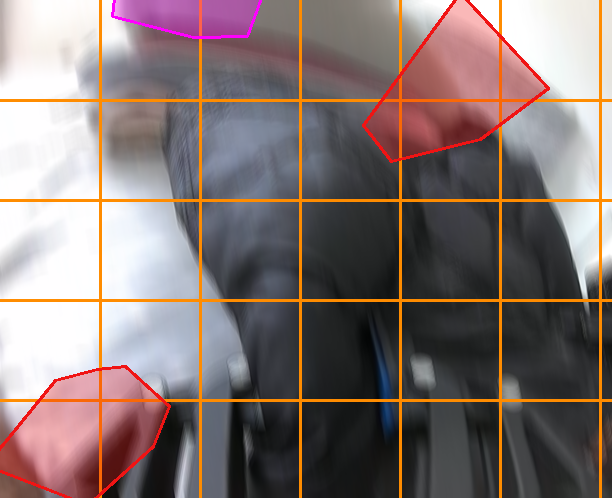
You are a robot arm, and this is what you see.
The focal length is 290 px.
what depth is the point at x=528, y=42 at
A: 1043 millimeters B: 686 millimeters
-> A
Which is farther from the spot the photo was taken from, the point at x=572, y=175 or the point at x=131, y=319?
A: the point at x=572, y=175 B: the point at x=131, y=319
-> A
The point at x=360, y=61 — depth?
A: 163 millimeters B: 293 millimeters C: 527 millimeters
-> C
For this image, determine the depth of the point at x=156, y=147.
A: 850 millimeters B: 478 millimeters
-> B
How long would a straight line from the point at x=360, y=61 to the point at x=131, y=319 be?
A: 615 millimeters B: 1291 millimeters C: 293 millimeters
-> A
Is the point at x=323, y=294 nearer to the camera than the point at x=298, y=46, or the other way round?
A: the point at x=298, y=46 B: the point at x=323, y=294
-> B
